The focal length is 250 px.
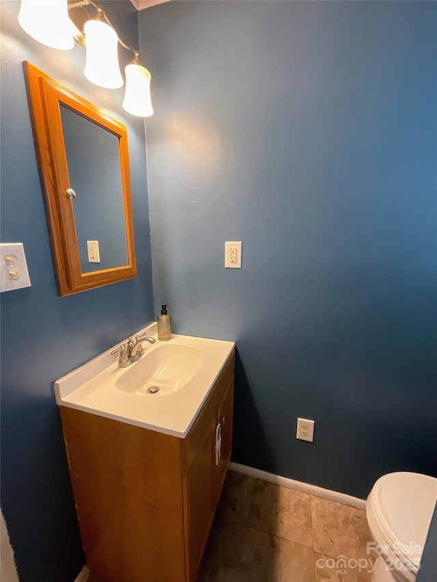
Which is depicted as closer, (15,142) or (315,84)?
(15,142)

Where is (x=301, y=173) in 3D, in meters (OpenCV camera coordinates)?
(0.36, -0.50, 1.07)

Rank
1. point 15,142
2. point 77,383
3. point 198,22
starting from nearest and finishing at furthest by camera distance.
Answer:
point 15,142
point 77,383
point 198,22

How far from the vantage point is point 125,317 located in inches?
46.4

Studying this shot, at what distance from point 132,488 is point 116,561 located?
1.29 feet

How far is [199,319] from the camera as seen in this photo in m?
1.35

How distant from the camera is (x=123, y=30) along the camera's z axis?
41.8 inches

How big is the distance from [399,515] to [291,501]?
0.62 metres

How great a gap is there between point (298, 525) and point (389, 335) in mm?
1012

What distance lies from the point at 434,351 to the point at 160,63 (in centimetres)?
175

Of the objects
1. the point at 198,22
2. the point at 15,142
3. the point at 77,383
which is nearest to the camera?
the point at 15,142

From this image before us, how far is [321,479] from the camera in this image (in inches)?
52.6

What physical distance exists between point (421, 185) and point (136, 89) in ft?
3.79

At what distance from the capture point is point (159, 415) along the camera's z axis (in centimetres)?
76

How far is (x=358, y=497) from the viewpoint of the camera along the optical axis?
4.24 ft

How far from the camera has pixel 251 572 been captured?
104 cm

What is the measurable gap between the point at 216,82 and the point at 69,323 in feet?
3.84

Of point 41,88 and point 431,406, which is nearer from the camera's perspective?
point 41,88

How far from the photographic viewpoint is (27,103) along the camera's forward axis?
2.31 ft

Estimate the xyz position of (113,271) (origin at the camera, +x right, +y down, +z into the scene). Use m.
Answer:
(-0.45, -0.08, 1.06)

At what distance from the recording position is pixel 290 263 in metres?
1.15

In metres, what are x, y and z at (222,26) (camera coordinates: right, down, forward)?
(0.02, -1.11, 1.05)
